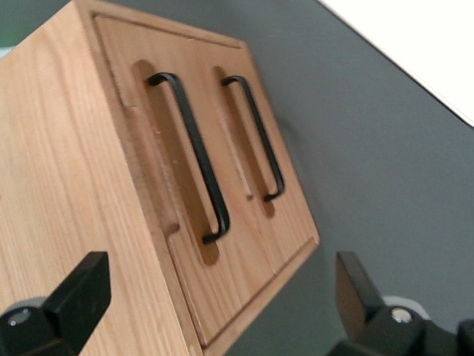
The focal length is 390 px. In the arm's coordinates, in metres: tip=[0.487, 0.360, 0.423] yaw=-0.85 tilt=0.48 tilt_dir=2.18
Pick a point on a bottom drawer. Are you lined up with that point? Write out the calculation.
Bottom drawer: at (254, 136)
Going straight down, the gripper lands at: (381, 139)
Offset right in the picture ≈ -0.150 m
Offset up in the picture ≈ 0.012 m
Picture right, in the arm's axes = (cos(yaw), sin(yaw)) = (cos(-0.85), sin(-0.85)) = (0.660, -0.751)
Picture up, in the arm's axes = (-sin(yaw), cos(yaw)) = (0.751, 0.660)
Move = offset right * picture right + offset up * picture up = -0.150 * (0.660, -0.751) + 0.012 * (0.751, 0.660) = (-0.090, 0.121) m
New position = tip + move = (0.487, 0.360) + (-0.090, 0.121) = (0.397, 0.481) m
Distance to move = sqrt((-0.090)^2 + 0.121^2) = 0.151 m
Lined up (within 0.02 m)? 0.151 >= 0.02, so no
